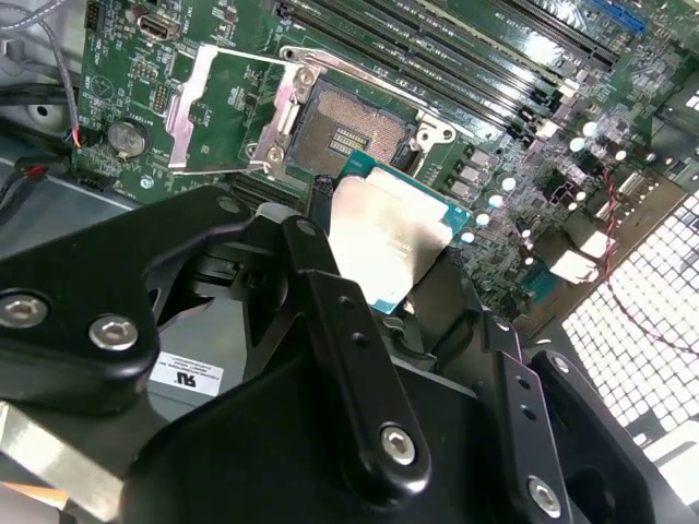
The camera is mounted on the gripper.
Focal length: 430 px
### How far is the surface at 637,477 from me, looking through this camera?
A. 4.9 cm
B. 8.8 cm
B.

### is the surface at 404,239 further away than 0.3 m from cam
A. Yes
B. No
B.

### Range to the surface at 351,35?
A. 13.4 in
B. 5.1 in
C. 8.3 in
C.

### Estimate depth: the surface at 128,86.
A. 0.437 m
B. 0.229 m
B.

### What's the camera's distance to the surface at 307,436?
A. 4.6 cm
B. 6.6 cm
B.

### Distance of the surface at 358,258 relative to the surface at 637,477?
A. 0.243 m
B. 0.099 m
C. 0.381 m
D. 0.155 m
B.

